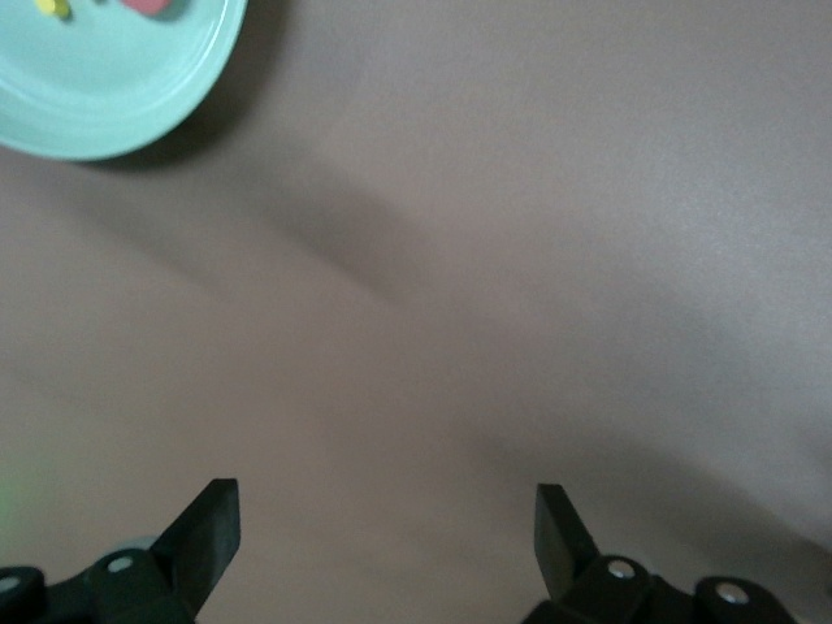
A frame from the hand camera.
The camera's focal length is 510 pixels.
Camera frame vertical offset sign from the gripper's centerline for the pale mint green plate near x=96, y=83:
up
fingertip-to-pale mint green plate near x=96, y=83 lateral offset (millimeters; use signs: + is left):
149
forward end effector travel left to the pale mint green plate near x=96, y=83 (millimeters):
96
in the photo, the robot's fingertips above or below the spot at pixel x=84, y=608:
above
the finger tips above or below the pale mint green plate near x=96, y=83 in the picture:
below
